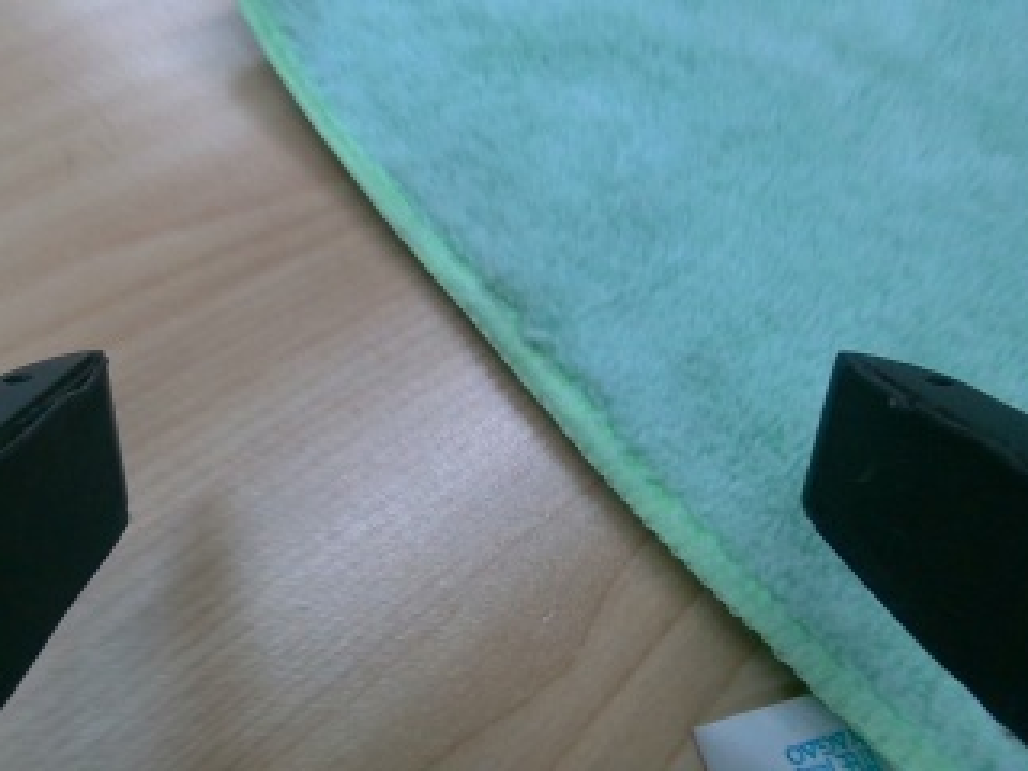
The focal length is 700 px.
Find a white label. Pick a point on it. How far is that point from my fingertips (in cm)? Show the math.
Where the fingertips would meet: pixel (451, 355), depth ≈ 10.8 cm
White label: pixel (775, 740), depth ≈ 10.2 cm
Ahead = object depth - fingertip depth = 10.2 - 10.8 = -0.6 cm
Right of the fingertips ≈ 4.8 cm
Down from the fingertips ≈ 5.7 cm
Total distance = √(ahead² + right² + down²) = √((-0.6)² + 4.8² + 5.7²) = 7.5 cm
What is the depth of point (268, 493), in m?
0.118
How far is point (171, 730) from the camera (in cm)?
10.2
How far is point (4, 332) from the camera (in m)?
0.131
